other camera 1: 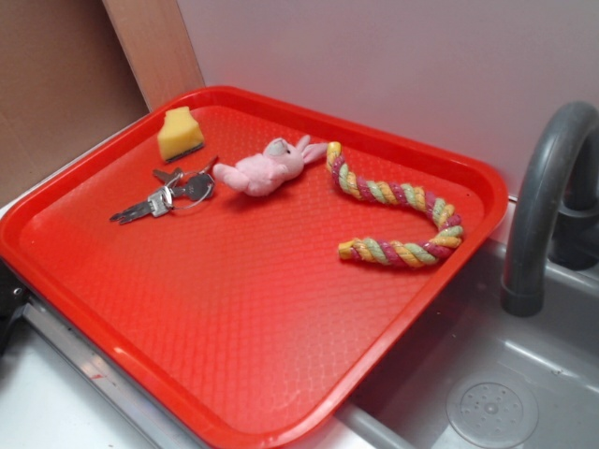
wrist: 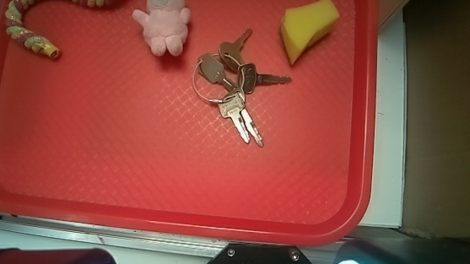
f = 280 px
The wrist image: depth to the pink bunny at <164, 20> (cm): 26.0
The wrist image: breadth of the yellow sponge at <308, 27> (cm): 4.0
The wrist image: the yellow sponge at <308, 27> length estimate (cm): 6.1
